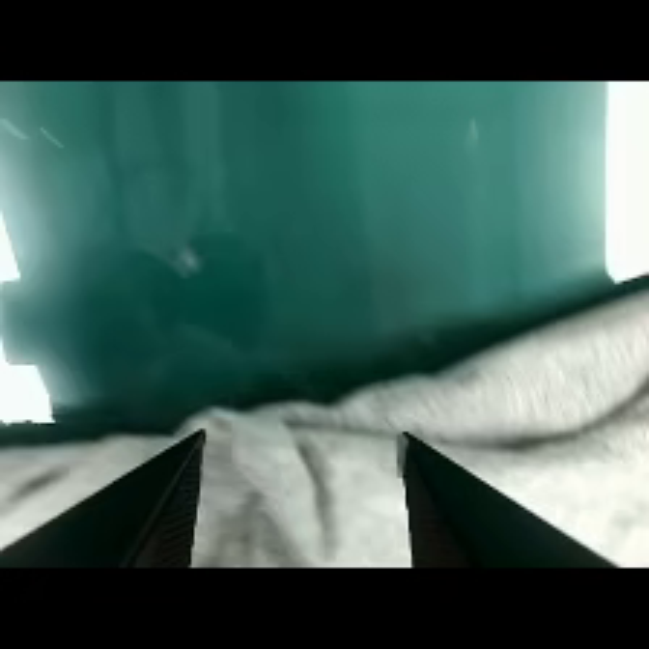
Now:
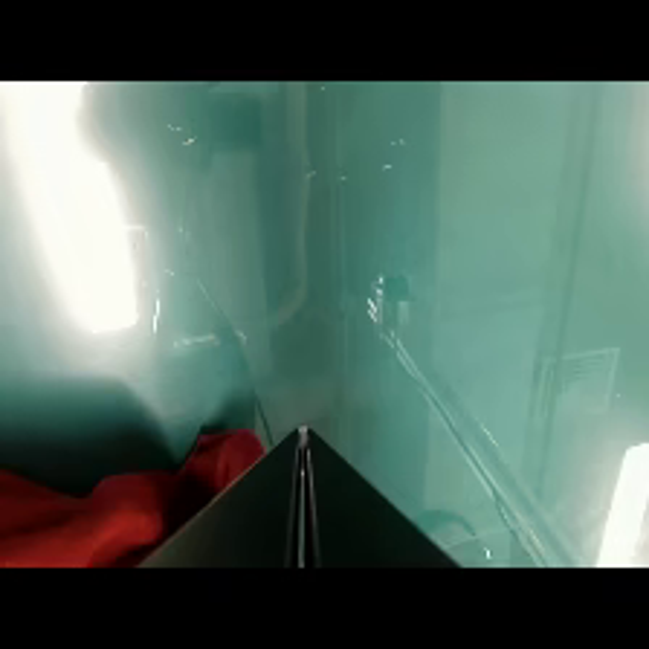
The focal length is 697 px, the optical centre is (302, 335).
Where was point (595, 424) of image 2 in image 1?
out of view
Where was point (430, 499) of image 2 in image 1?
out of view
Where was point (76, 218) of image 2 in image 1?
out of view
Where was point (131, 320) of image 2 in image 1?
out of view
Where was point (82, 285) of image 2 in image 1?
out of view
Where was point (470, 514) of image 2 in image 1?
out of view
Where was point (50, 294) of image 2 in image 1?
out of view
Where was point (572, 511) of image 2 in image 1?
out of view
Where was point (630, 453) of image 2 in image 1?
out of view
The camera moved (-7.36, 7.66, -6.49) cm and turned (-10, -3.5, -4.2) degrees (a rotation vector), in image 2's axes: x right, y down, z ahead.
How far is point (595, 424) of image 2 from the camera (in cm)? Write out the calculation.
Match in image 1: out of view, so can't triangulate
Depth by eye ≈ 40.2 cm
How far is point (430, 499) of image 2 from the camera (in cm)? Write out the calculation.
Match in image 1: out of view, so can't triangulate
Depth by eye ≈ 40.7 cm
